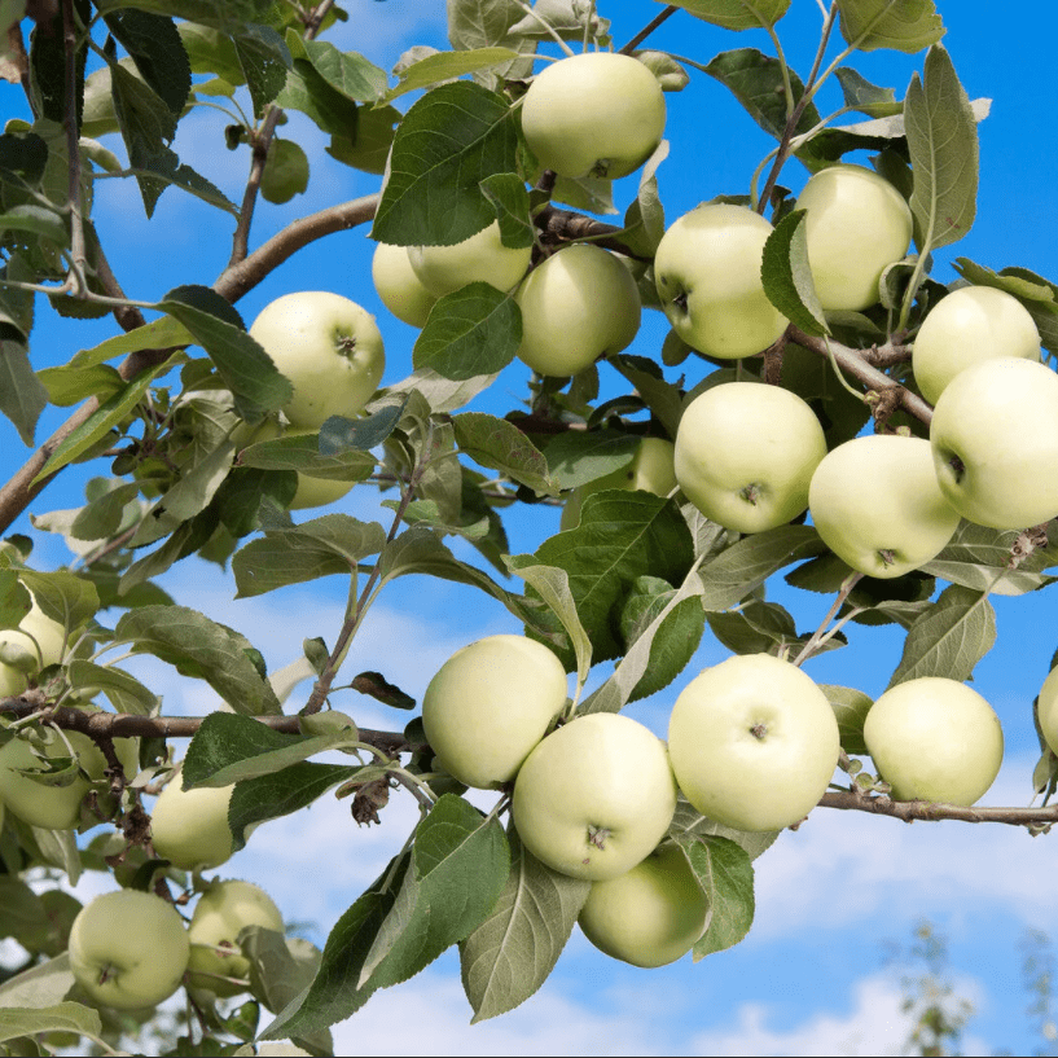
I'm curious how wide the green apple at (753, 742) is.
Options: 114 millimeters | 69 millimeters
69 millimeters
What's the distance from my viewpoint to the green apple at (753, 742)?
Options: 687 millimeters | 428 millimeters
687 millimeters
